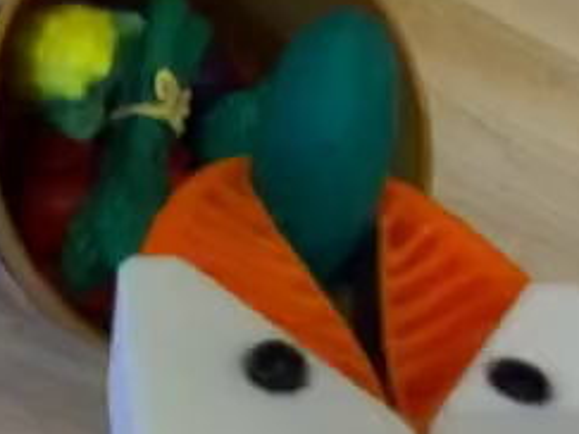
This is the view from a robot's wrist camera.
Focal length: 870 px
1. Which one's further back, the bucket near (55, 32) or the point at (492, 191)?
point at (492, 191)
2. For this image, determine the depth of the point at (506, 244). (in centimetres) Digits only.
42.4
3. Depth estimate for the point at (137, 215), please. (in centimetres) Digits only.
22.8
